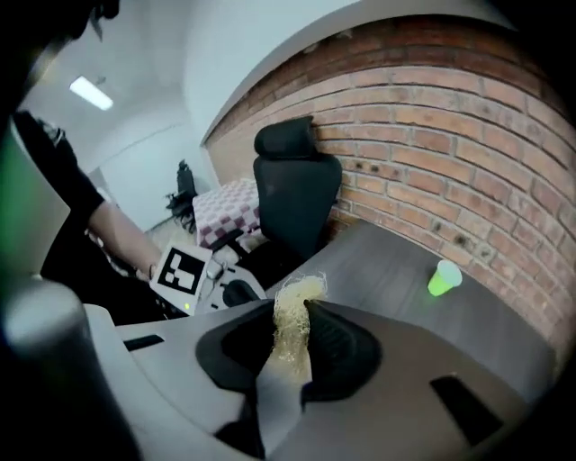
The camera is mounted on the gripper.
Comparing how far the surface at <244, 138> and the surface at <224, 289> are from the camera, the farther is the surface at <244, 138>.
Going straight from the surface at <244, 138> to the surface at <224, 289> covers 1342 millimetres.
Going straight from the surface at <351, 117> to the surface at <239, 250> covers 949 millimetres.
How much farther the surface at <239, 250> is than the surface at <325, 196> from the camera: 387 millimetres.
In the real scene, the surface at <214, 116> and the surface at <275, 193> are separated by 1196 millimetres, point to point.
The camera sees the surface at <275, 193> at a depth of 737 millimetres.
